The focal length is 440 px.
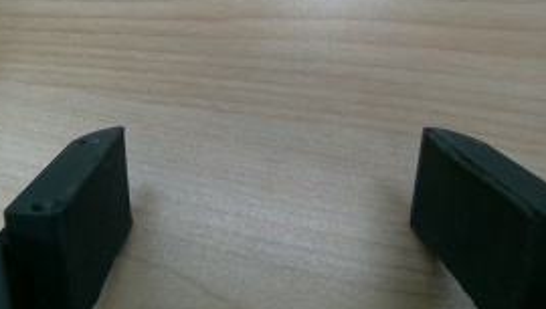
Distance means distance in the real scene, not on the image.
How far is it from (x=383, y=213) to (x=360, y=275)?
0.053 ft

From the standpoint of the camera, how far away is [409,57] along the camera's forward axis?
13.0 cm

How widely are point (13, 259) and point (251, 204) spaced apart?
5.7cm

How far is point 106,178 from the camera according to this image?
73mm

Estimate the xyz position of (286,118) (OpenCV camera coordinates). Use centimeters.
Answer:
(0.3, -1.0, 11.8)

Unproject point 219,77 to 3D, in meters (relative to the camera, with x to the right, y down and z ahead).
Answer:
(-0.015, -0.022, 0.122)

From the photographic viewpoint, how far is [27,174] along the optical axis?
10.5 cm

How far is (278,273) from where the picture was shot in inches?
3.92

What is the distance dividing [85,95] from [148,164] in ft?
0.094

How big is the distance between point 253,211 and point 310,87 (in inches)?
1.55

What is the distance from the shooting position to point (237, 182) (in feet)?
0.356

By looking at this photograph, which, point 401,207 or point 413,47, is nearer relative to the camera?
point 401,207

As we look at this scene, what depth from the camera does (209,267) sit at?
0.099 m

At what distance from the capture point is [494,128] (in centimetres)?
12.1

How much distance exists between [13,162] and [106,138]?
0.150ft

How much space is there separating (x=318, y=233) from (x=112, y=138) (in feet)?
0.171

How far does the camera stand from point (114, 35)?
0.127m

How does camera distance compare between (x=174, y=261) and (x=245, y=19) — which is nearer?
(x=174, y=261)

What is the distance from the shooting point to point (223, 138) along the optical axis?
114 mm

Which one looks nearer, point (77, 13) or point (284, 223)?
point (284, 223)

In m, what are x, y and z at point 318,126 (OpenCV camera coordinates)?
(0.012, -0.008, 0.118)
